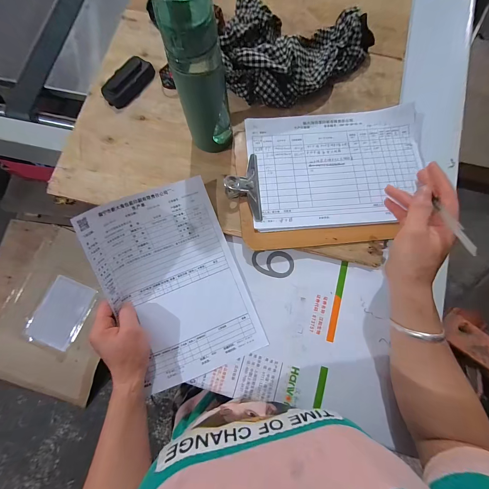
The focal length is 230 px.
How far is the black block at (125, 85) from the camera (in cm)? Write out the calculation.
Edge pixels: (148, 61), (109, 105)
Physical size ≈ 11.1 cm
Size in the image = sqrt((148 - 109)^2 + (105 - 61)^2) = 59 px
Depth = focal length * physical size / size in the image = 230 * 11.1 / 59 = 43.3 cm
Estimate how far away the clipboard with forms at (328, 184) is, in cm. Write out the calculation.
Edge pixels: (236, 145), (420, 145)
Physical size ≈ 31.4 cm
Size in the image = 420 - 236 = 184 px
Depth = focal length * physical size / size in the image = 230 * 31.4 / 184 = 39.2 cm
